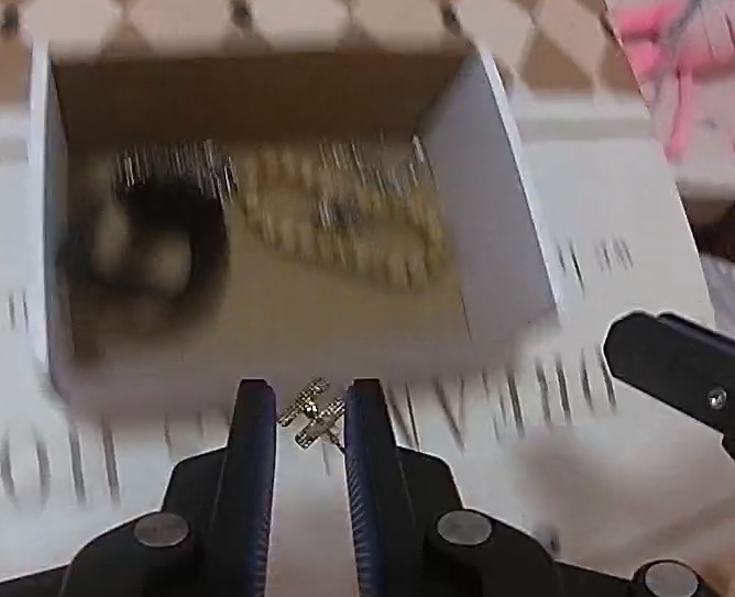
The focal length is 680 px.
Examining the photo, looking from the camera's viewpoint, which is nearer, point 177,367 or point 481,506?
point 177,367

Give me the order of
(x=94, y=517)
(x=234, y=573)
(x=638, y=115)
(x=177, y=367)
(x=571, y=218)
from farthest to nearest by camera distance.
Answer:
(x=638, y=115) → (x=571, y=218) → (x=177, y=367) → (x=94, y=517) → (x=234, y=573)

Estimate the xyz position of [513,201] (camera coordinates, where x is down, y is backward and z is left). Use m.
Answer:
(-0.040, -0.277, -0.062)

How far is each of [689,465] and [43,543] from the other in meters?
0.321

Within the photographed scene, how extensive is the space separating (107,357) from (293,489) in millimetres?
95

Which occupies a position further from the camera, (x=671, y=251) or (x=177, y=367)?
(x=671, y=251)

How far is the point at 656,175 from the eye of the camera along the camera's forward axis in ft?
1.272

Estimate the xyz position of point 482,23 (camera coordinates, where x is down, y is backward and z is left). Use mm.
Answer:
(-164, -380, -72)

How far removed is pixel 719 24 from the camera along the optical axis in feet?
2.383

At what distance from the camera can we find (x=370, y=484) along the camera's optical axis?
0.098 m

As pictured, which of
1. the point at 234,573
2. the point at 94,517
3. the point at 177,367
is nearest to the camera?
the point at 234,573

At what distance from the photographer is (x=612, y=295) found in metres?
0.350

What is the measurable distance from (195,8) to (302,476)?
0.242 meters

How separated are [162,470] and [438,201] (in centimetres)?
18.0

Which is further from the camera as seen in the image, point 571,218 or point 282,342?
point 571,218

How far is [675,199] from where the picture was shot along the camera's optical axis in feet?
1.271

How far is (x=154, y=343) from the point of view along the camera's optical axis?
0.271 metres

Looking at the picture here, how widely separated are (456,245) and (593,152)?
121 millimetres

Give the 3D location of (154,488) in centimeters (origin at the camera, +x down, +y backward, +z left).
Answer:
(7.9, -25.7, 8.4)

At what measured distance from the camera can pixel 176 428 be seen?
0.874ft

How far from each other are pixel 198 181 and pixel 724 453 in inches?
12.70

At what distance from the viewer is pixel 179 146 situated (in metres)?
0.290

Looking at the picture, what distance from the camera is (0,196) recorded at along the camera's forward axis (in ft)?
0.882
